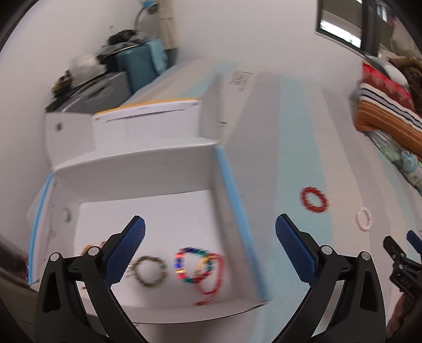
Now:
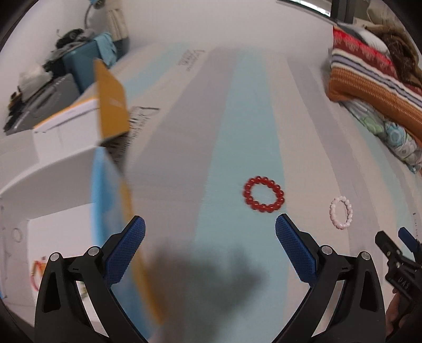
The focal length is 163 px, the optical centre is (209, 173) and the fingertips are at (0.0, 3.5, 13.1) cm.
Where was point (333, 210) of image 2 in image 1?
[359, 216]
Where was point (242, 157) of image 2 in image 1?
[297, 172]
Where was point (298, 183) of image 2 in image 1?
[335, 194]
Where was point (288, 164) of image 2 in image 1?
[328, 180]
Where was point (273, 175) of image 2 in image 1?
[319, 187]
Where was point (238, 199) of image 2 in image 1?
[298, 202]
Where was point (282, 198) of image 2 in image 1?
[326, 203]
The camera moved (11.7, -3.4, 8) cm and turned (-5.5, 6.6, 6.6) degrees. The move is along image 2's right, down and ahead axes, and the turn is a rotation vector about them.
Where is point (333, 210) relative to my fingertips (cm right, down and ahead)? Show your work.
Same point in image 1: (359, 216)
Lens distortion: too large to triangulate
Depth by eye ~ 24.3 cm
Right of the camera ~ 24.2 cm
Down from the camera ~ 7.1 cm
Offset = (right, down, depth) - fingertips = (24.2, 7.1, 24.3) - (0.0, 3.5, 13.1) = (24.2, 3.6, 11.2) cm
Would the fingertips close on that exact spot? no
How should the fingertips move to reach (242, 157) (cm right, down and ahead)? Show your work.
Same point in image 1: (297, 172)
Lens distortion: too large to triangulate
Depth by eye ~ 32.3 cm
Right of the camera ~ 6.7 cm
Down from the camera ~ -3.2 cm
Offset = (right, down, depth) - fingertips = (6.7, -3.2, 32.3) - (0.0, 3.5, 13.1) = (6.7, -6.7, 19.2) cm
Would the fingertips close on that exact spot? no
